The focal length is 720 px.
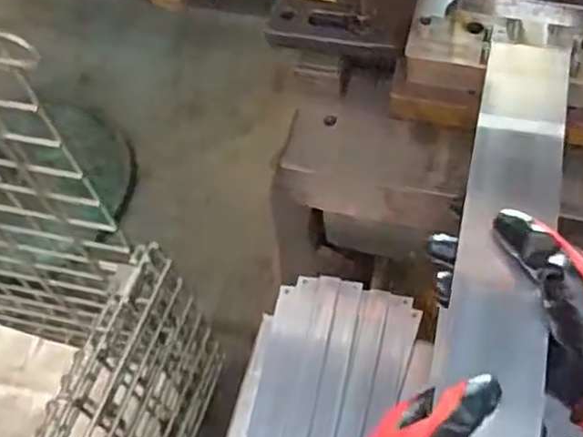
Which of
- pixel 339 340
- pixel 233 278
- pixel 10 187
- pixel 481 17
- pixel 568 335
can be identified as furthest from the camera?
pixel 233 278

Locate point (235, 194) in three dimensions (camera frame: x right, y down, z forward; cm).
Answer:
(-10.2, -4.7, 139.7)

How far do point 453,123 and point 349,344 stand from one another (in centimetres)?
21.9

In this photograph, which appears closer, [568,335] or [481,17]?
[568,335]

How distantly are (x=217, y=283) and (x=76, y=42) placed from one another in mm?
658

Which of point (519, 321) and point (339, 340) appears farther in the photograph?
point (339, 340)

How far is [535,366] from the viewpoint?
41.5 cm

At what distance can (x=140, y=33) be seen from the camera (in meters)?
1.570

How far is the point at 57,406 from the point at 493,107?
49.4cm

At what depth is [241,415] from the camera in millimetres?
639

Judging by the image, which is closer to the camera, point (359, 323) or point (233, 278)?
point (359, 323)

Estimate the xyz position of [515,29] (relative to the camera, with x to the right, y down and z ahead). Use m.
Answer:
(0.174, -0.147, 0.538)

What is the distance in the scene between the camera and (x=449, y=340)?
435mm

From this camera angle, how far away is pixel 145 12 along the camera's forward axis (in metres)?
1.561

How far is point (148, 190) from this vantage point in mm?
1406

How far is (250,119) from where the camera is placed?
1.510 m

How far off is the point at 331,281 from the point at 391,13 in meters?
0.265

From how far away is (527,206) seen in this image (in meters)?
0.465

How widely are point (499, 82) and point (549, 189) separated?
97 mm

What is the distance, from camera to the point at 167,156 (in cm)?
141.9

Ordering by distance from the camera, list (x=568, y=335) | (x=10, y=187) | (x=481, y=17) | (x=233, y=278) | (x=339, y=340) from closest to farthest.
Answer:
1. (x=568, y=335)
2. (x=481, y=17)
3. (x=339, y=340)
4. (x=10, y=187)
5. (x=233, y=278)

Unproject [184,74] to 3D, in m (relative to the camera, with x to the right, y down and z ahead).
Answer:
(-0.220, -0.305, 1.544)

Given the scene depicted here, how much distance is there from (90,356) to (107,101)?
3.089ft
